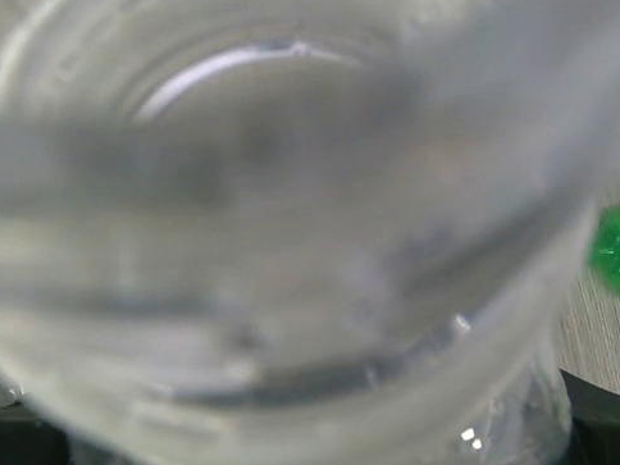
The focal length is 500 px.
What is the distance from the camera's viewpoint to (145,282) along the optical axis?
288mm

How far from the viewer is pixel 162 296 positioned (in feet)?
0.942

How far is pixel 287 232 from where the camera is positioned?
0.944 feet

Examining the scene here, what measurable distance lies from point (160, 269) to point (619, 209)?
269 mm

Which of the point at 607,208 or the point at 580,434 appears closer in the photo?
the point at 580,434

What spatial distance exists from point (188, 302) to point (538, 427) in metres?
0.263

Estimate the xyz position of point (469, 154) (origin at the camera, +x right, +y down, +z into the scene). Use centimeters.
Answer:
(9.3, -4.6, 28.9)

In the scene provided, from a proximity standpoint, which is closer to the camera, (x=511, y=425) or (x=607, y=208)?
(x=511, y=425)

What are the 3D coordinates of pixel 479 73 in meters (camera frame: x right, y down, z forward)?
(0.100, -0.093, 0.291)

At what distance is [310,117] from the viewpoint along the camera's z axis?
0.293m

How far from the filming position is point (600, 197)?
11.70 inches

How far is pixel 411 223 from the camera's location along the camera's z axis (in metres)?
0.291

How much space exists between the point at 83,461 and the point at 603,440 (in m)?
0.044

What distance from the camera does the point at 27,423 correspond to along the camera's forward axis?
3.9 centimetres

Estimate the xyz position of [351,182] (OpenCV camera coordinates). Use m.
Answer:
(0.024, -0.029, 0.290)

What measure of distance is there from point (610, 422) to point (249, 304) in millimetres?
263

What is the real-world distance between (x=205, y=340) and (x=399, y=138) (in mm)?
161

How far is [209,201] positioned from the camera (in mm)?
291

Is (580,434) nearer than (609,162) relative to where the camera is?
Yes

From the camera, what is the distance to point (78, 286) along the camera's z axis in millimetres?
289
